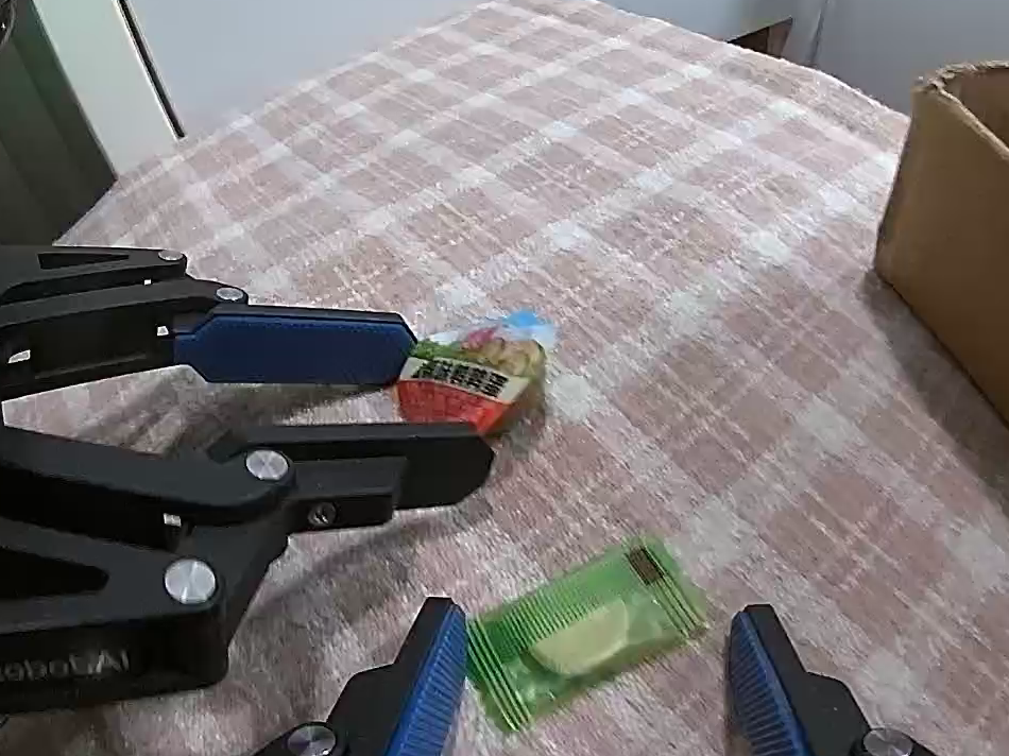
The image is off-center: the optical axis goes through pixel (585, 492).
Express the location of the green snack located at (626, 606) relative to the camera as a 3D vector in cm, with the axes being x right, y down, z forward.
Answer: (0.7, 3.1, 12.8)
